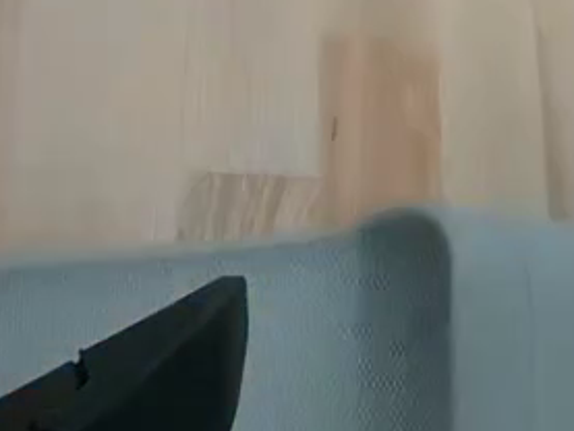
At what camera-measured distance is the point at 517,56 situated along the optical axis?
0.238m

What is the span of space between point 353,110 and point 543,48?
0.086 meters

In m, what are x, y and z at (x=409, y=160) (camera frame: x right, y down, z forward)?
(0.040, -0.018, 0.216)

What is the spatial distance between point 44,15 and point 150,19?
2.8 cm

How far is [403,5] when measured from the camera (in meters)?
0.228

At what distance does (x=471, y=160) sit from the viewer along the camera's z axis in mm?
223

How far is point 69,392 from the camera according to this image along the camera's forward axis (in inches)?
2.81

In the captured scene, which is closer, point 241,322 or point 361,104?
point 241,322

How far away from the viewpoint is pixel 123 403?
6.9 cm

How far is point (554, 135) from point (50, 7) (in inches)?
6.71

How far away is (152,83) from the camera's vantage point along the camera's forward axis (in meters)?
0.197

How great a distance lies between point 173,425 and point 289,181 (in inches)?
5.04

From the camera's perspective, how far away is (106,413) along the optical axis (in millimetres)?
67

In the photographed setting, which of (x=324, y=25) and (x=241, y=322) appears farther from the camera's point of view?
(x=324, y=25)

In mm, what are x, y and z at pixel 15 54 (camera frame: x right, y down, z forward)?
(-72, -43, 188)

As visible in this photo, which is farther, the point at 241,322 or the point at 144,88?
the point at 144,88

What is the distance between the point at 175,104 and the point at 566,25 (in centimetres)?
15.5

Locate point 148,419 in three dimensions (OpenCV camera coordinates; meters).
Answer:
(-0.014, 0.021, 0.074)

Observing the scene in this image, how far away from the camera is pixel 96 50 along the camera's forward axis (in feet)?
0.639

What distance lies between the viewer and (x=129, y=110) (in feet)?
0.636

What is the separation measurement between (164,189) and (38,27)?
5.6 centimetres
